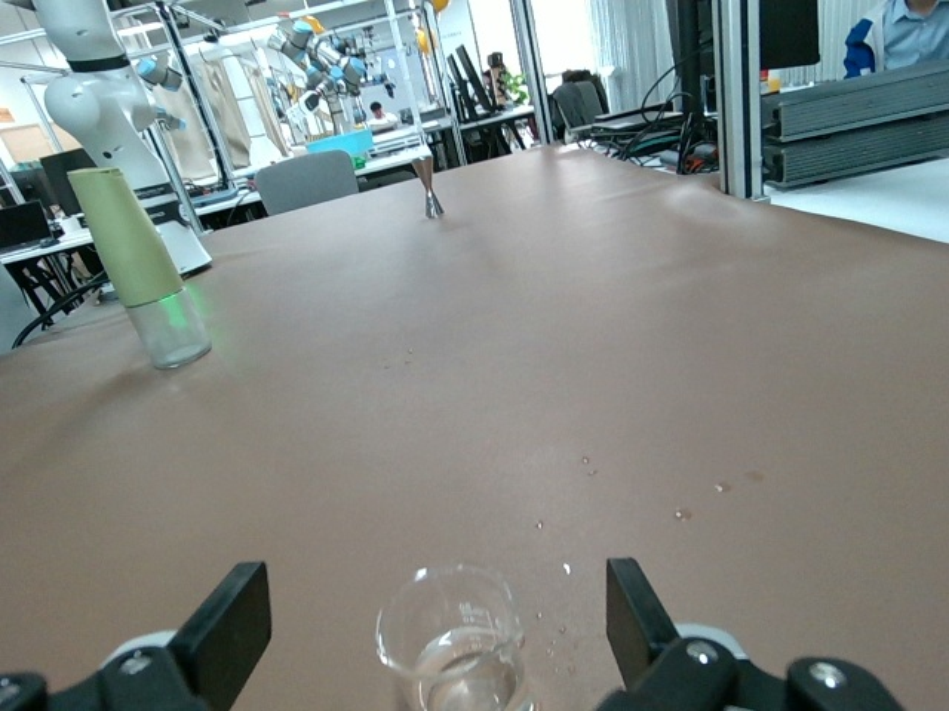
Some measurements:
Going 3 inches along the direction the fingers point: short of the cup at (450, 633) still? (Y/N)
Y
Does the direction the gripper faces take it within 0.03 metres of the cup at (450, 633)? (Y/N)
N
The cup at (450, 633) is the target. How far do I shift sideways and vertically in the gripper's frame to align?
0.1 inches left, 3.1 inches down
